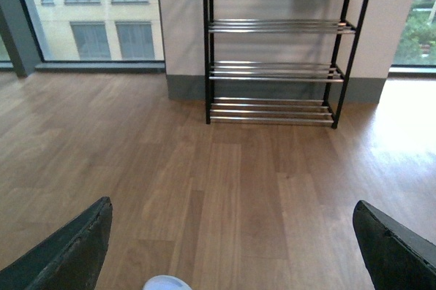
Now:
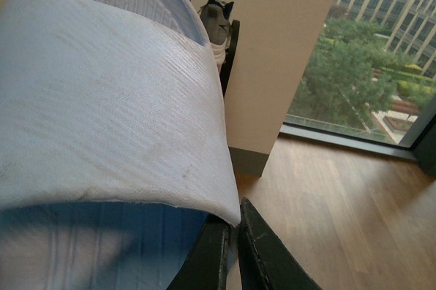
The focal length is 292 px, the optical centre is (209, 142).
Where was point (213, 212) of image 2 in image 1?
moved
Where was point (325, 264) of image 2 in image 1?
hidden
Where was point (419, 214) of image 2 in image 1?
out of view
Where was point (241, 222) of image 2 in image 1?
on the gripper
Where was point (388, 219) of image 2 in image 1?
out of view
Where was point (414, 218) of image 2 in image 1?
out of view
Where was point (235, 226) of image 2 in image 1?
on the gripper
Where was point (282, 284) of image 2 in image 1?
on the gripper
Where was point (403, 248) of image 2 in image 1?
out of view
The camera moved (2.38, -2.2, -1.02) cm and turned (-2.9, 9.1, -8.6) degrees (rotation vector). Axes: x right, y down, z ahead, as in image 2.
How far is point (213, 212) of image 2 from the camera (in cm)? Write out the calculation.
Match in image 1: it moved, so can't triangulate
Depth by eye: about 8.3 cm
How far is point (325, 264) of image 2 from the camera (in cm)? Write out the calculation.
Match in image 1: hidden, so can't triangulate
Depth by eye: about 81.6 cm
